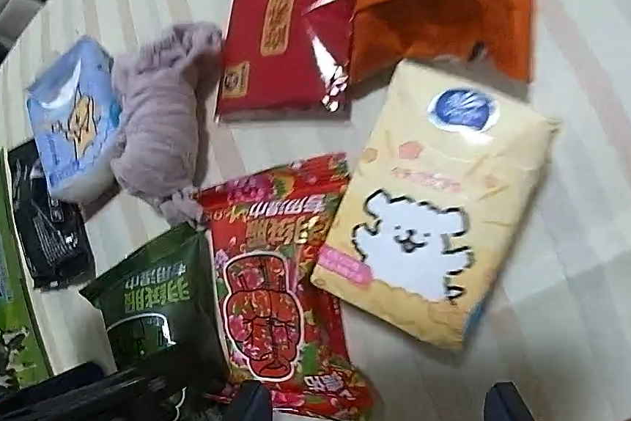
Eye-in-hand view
**Question:** Tap the red packet @ (288, 39) on its left side, camera view. Does the red packet @ (288, 39) end up farther or closer, relative to the yellow tissue pack?
**Answer:** closer

**Question:** If this photo were rotated 180 degrees, would the purple cloth @ (157, 82) end up left of centre?
**Answer:** no

**Question:** To carry something from the red packet @ (288, 39) over to the yellow tissue pack, which direction in the camera image does the arm travel, right or left?
**Answer:** right

**Question:** After a quarter turn clockwise of the image, which of the yellow tissue pack or the red packet @ (288, 39) lies closer to the right edge?
**Answer:** the red packet

